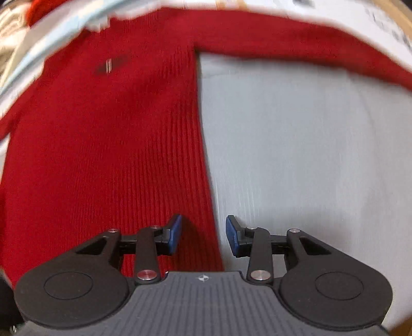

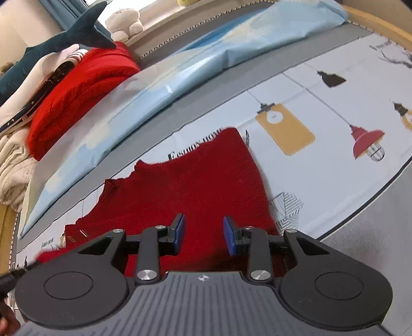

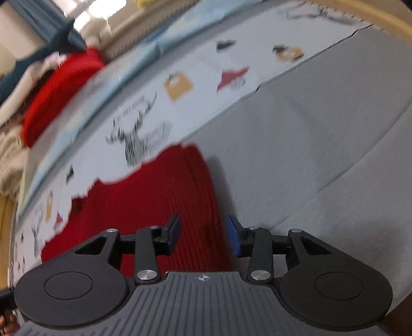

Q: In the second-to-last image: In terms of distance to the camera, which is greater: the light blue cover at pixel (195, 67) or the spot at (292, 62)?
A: light blue cover at pixel (195, 67)
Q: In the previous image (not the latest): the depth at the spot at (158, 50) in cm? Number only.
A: 87.2
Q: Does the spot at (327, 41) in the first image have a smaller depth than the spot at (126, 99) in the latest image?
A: yes
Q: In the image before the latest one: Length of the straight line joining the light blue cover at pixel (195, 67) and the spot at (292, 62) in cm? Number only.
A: 25.1
